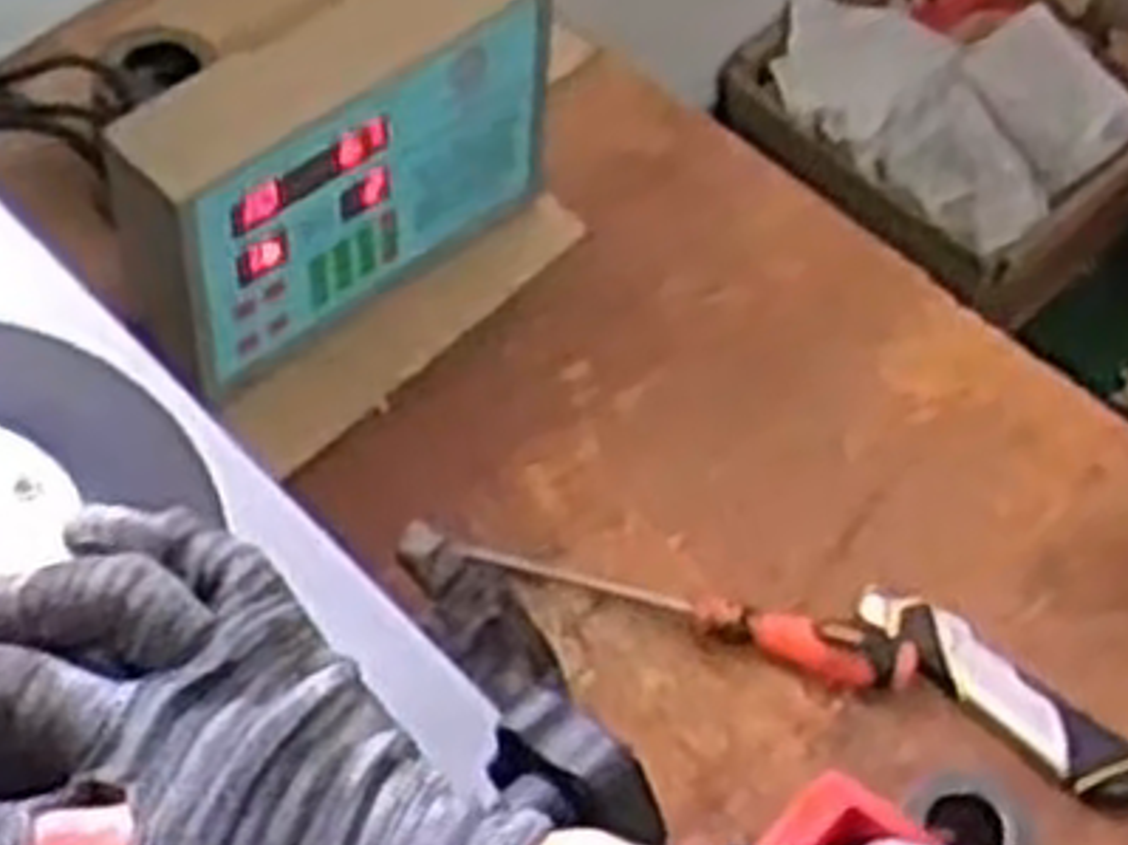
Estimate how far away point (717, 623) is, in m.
0.98
